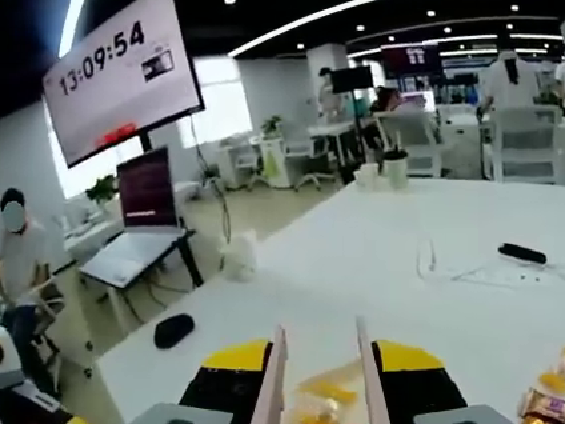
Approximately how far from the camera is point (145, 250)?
28.12 inches

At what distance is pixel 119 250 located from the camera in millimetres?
772

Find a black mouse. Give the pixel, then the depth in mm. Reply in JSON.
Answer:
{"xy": [171, 331], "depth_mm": 504}

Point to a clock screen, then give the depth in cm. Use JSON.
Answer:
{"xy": [119, 68], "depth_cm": 57.3}

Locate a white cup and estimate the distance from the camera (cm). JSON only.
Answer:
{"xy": [241, 255], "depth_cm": 65.0}

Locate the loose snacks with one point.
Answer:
[559, 404]

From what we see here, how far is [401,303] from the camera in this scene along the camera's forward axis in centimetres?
44.8

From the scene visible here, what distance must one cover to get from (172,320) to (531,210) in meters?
0.963

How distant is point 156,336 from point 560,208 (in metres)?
1.083

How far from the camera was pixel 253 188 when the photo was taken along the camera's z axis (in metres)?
4.599

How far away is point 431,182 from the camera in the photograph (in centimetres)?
96.4

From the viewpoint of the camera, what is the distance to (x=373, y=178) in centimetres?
102.9

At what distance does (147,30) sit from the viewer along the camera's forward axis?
1.696 feet

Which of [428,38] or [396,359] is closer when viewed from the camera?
[396,359]

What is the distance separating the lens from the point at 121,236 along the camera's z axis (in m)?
0.873

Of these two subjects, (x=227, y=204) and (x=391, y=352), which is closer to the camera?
(x=391, y=352)

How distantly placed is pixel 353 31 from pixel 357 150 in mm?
2991

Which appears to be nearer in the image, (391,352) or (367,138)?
(391,352)

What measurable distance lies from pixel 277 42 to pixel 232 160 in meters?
2.823

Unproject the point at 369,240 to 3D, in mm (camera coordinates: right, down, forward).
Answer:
(220, 73, 687)

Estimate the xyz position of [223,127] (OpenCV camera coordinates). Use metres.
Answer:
(-1.149, -1.581, 5.086)
